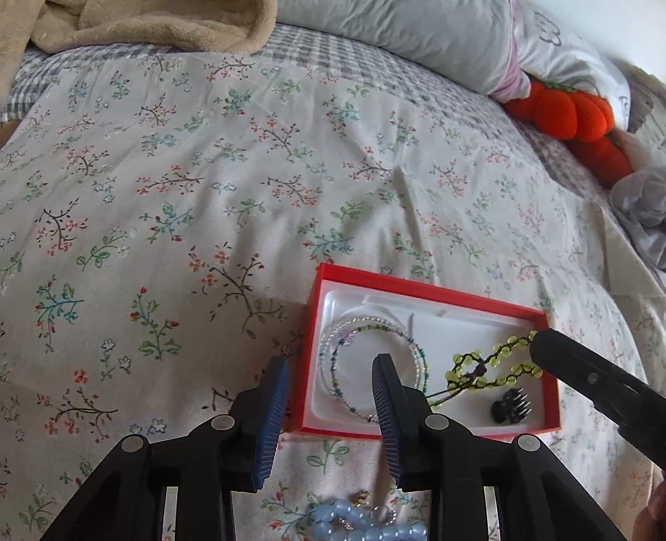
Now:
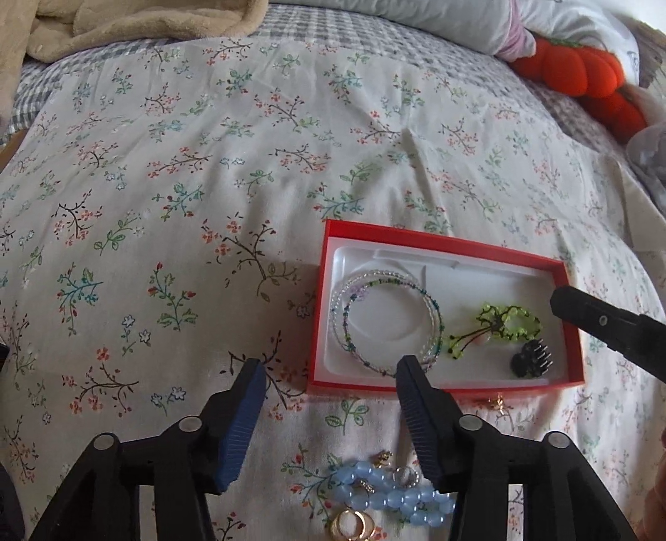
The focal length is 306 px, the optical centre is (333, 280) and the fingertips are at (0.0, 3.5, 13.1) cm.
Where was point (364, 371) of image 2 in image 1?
[349, 417]
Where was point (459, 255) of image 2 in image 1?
[446, 304]
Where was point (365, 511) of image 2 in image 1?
out of view
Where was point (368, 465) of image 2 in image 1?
[347, 504]
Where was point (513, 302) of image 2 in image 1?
[496, 351]
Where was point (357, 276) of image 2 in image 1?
[346, 320]
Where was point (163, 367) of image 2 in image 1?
[143, 397]
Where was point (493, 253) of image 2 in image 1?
[479, 303]
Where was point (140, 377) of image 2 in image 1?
[119, 405]
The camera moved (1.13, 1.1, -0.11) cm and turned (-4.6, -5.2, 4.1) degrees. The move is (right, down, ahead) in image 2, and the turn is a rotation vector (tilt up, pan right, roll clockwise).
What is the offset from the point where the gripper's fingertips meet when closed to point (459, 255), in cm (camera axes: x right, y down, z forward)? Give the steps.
In image 1: (446, 304)
Lens distortion: small
With the camera's turn undone = (446, 304) rotated by (4.6, 5.2, -4.1) degrees = (479, 270)
Parallax in x = 479 - 459 = 20 px
Pixels from centre = 479 - 333 = 146 px
Depth = (focal length × move right - pixels from centre × move ahead) / parallax = (306 × 1.13 - 146 × (-0.11)) / 20 = (345.78 - (-16.06)) / 20 = 361.84 / 20 = 18.1 cm
Right of the camera ≈ 7.9 cm
Down from the camera ≈ -1.5 cm
From the fingertips = (right, down, depth) - fingertips = (7.9, -1.5, 18.1) - (0.0, 3.5, 13.1) = (7.9, -5.0, 5.0) cm
Would the fingertips close on that exact spot? no
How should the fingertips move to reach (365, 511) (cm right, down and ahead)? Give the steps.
In image 1: out of view, so can't triangulate
Depth ≈ 15.2 cm
Right of the camera ≈ 2.0 cm
Down from the camera ≈ 14.7 cm
From the fingertips = (right, down, depth) - fingertips = (2.0, 14.7, 15.2) - (0.0, 3.5, 13.1) = (2.0, 11.2, 2.1) cm
Would the fingertips close on that exact spot? no
